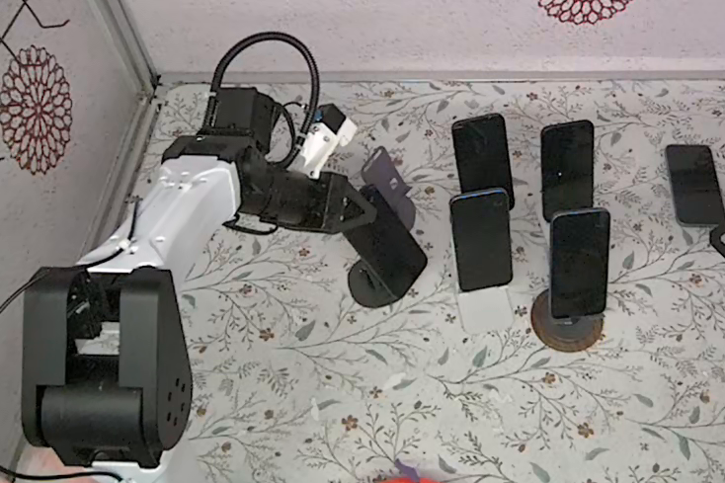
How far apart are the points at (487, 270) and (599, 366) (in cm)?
18.5
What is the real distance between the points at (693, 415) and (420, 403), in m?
0.329
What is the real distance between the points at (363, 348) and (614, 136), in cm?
51.3
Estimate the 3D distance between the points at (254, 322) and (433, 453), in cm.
28.9
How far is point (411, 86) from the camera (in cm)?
123.5
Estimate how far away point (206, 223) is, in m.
0.618
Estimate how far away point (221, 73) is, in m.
0.784
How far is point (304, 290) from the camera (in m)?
0.987
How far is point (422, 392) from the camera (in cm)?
89.7
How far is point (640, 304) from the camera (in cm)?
97.2
